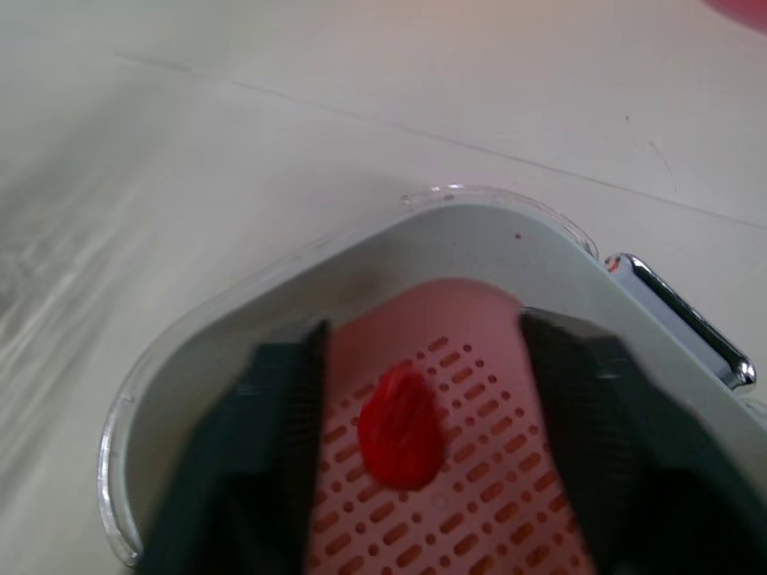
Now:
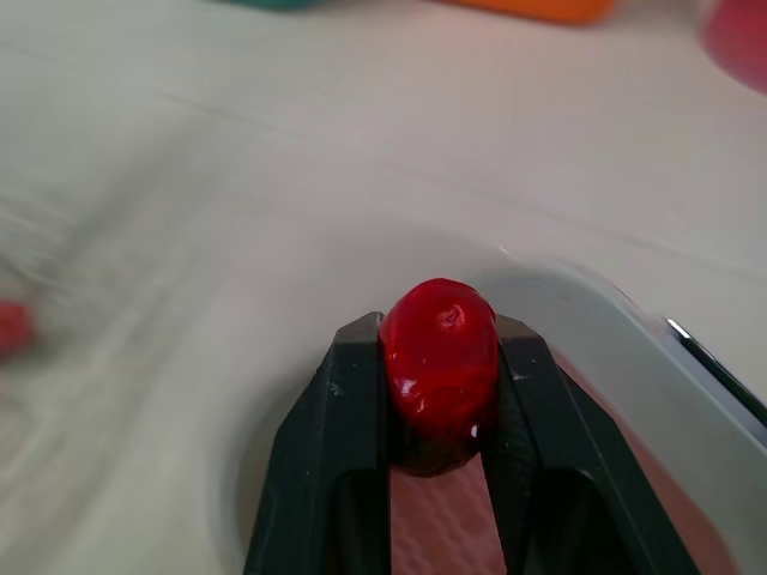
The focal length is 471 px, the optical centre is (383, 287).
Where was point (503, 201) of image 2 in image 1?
[453, 132]
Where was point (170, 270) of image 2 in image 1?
[76, 216]
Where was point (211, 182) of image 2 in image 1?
[128, 123]
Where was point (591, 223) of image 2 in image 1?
[549, 152]
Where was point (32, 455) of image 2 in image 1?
out of view
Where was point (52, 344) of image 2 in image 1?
out of view
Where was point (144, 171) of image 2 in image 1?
[52, 113]
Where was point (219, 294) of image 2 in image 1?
[130, 240]
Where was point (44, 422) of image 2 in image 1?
out of view
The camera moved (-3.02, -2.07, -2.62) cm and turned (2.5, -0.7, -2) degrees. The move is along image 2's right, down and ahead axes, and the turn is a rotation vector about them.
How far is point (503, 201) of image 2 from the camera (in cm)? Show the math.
Same point in image 1: (453, 132)
Lens distortion: small
Corrected for the turn = (453, 132) rotated by (-2.5, 0.7, 2) degrees = (463, 157)
Shift in y = 157 − 201 = -44 px
Pixels from centre = 157 − 287 = -130 px
Depth = (focal length × move down − pixels from centre × move ahead) ÷ shift = (471 × (-2.07) − (-130) × (-2.62)) ÷ (-44) = (-974.97 − 340.6) ÷ (-44) = -1315.57 ÷ (-44) = 29.9 cm
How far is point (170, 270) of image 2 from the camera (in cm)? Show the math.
Same point in image 1: (76, 216)
Lens distortion: small
Corrected for the turn = (76, 216) rotated by (-2.5, 0.7, 2) degrees = (88, 227)
Shift in x = 88 − 170 = -82 px
Pixels from centre = 88 − 383 = -295 px
Depth = (focal length × move right − pixels from centre × move ahead) ÷ shift = (471 × (-3.02) − (-295) × (-2.62)) ÷ (-82) = (-1422.42 − 772.9) ÷ (-82) = -2195.32 ÷ (-82) = 26.8 cm
